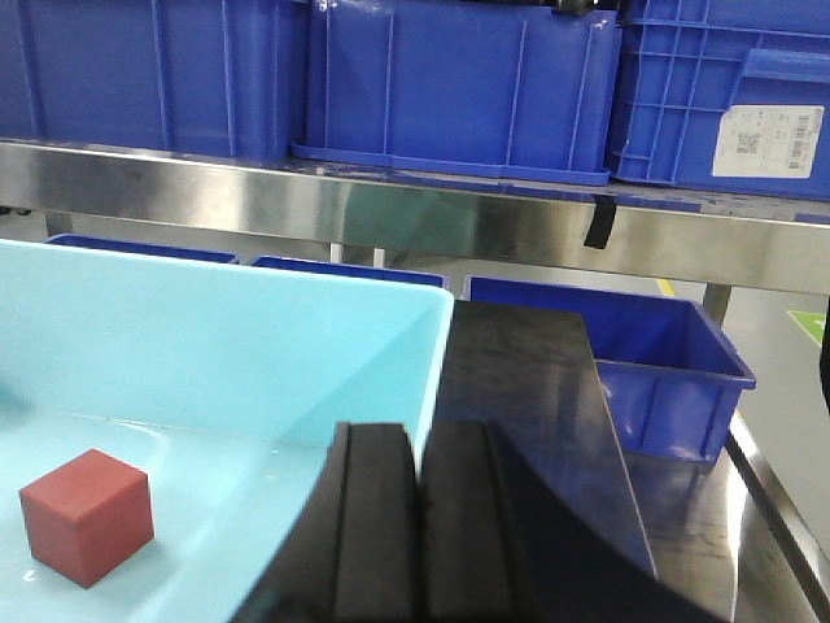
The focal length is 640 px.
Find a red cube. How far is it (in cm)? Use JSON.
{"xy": [86, 515], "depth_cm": 24.9}
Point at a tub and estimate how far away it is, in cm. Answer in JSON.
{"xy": [261, 352], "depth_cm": 33.8}
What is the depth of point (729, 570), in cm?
85.7
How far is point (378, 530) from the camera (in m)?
0.083
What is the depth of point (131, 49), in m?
0.598
